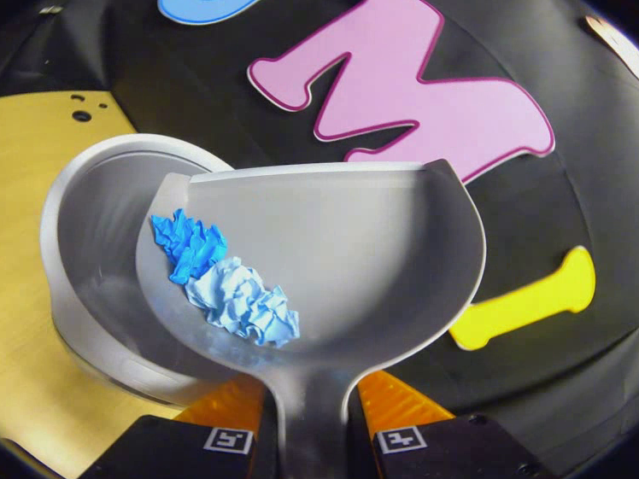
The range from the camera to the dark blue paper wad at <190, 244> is 15.4cm.
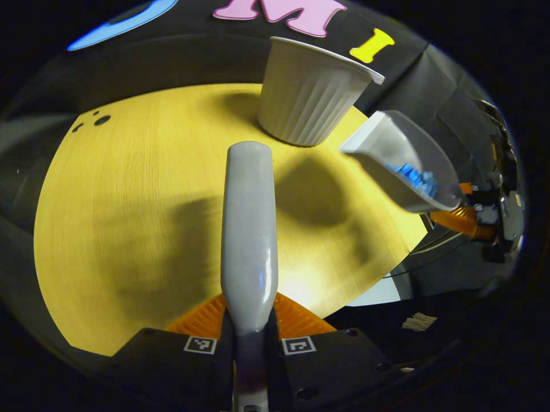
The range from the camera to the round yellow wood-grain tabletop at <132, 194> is 23.5cm.
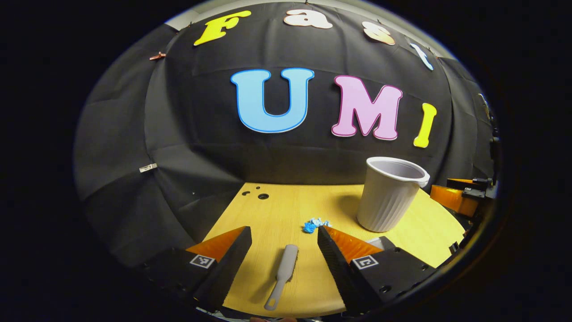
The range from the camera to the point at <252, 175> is 72.7cm.
